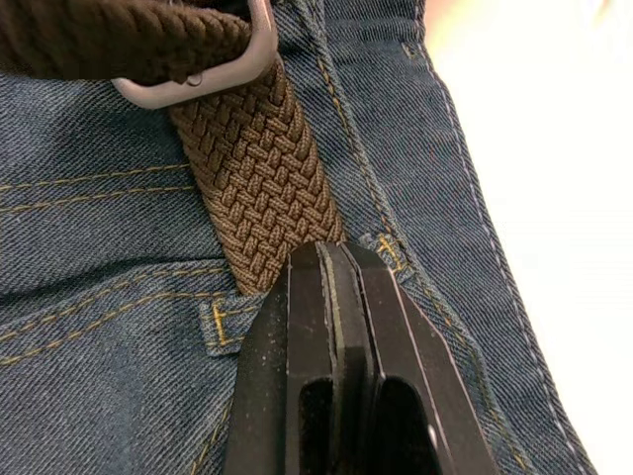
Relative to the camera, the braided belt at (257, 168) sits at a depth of 3.7 inches.
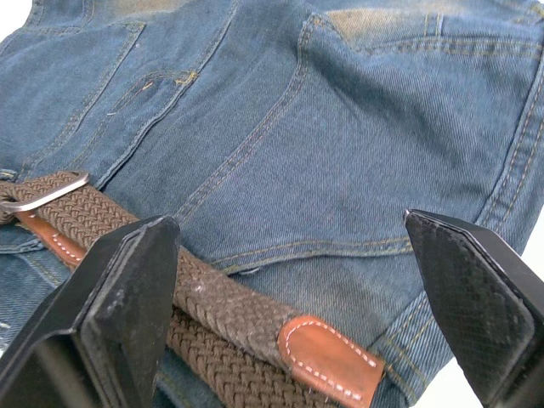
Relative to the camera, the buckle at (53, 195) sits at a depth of 6.4 inches.
